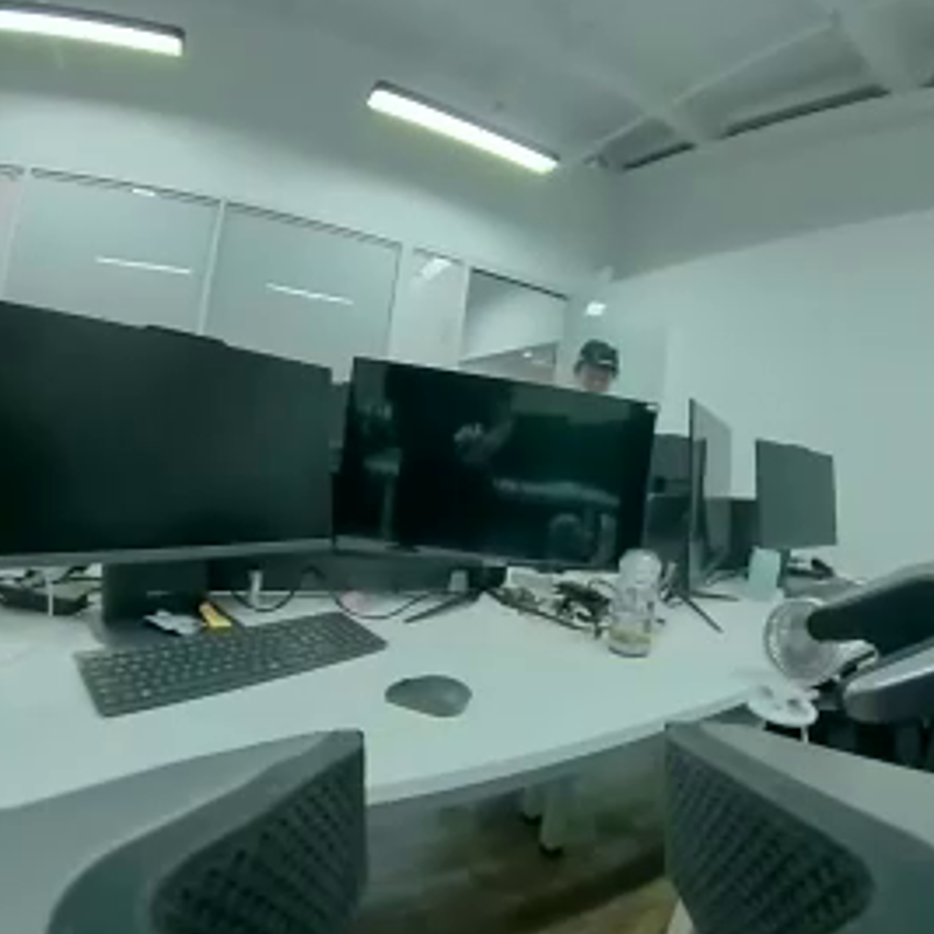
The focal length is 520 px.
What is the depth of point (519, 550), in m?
1.035
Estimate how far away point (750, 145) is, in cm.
324.7
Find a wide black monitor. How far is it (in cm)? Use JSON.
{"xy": [467, 467], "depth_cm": 98.9}
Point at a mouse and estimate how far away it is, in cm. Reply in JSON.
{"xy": [435, 697], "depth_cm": 62.5}
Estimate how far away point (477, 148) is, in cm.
359.3
